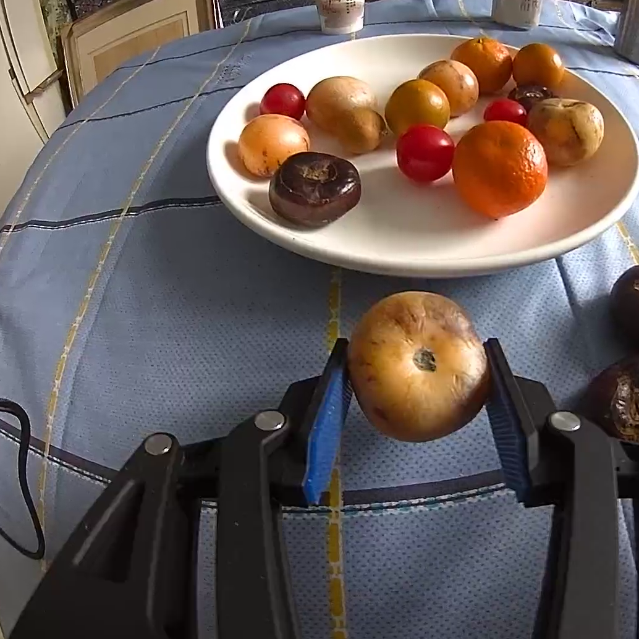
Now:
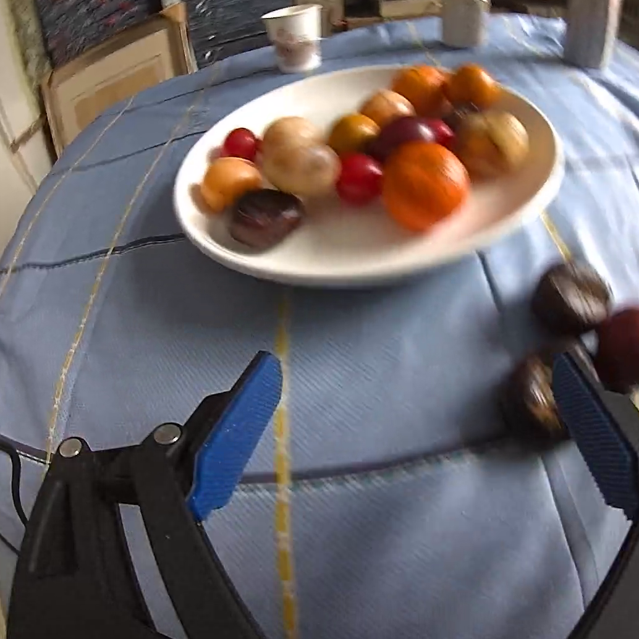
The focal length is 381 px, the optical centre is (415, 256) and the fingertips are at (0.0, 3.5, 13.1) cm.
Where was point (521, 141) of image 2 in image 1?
[600, 131]
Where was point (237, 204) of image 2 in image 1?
[282, 169]
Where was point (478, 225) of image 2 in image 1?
[555, 219]
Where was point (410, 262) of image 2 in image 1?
[486, 253]
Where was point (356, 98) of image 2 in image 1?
[415, 64]
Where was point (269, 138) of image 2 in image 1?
[319, 98]
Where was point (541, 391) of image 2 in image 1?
[628, 409]
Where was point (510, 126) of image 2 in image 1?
[591, 114]
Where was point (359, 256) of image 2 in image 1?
[425, 241]
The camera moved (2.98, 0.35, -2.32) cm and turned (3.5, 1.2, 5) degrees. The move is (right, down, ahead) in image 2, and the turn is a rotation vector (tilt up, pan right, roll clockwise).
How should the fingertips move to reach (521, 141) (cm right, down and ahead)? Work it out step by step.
In image 1: (600, 131)
Lens distortion: too large to triangulate
Depth by eye ~ 21.7 cm
Right of the camera ~ 6.4 cm
Down from the camera ~ -7.0 cm
From the fingertips = (right, down, depth) - fingertips = (6.4, -7.0, 21.7) - (0.0, 3.5, 13.1) = (6.4, -10.5, 8.6) cm
Would closing now pinch that exact spot? no
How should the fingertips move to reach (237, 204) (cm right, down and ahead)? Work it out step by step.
In image 1: (282, 169)
Lens distortion: too large to triangulate
Depth by eye ~ 19.0 cm
Right of the camera ~ -9.7 cm
Down from the camera ~ -2.8 cm
From the fingertips = (right, down, depth) - fingertips = (-9.7, -2.8, 19.0) - (0.0, 3.5, 13.1) = (-9.7, -6.3, 5.9) cm
Would closing now pinch that exact spot? no
